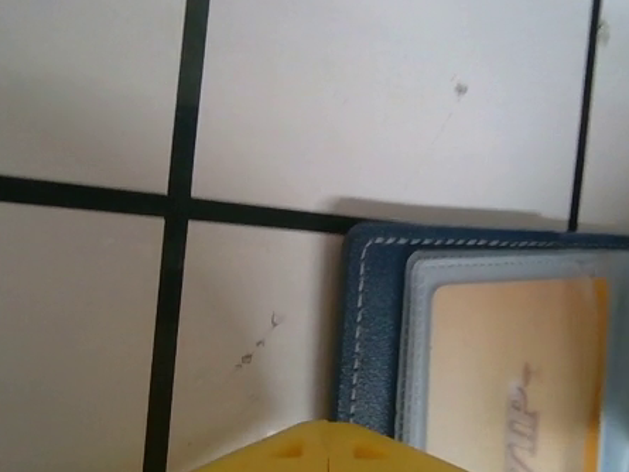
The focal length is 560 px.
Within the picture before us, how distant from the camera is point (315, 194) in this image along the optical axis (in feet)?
0.343

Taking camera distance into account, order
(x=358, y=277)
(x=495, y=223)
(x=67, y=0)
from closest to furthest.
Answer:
(x=67, y=0) → (x=358, y=277) → (x=495, y=223)

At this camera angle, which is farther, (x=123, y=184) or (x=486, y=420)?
(x=486, y=420)

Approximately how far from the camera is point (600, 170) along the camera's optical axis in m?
0.144

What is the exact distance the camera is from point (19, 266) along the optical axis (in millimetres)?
82

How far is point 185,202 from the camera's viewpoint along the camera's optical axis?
9.3 cm

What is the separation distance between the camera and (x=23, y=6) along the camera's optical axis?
0.081 m

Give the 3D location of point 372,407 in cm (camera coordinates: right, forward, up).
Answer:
(1.1, 10.7, -3.3)

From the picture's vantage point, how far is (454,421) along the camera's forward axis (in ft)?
0.381

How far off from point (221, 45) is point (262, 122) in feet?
0.047

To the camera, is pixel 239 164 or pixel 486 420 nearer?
pixel 239 164

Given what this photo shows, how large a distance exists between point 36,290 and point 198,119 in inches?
1.45

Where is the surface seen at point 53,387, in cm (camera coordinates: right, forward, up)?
(-4.0, 8.5, -2.3)

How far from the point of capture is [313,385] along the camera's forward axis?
0.350 feet

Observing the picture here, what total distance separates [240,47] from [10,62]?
0.036 m

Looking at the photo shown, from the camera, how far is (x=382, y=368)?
0.108m

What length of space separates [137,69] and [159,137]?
11 millimetres

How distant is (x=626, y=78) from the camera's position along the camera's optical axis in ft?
0.483

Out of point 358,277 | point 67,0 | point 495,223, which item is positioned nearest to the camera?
point 67,0

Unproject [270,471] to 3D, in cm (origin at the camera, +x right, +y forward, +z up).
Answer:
(-0.6, 7.2, -3.1)

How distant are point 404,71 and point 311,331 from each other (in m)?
0.055

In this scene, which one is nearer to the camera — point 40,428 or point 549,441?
point 40,428

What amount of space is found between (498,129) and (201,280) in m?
0.075
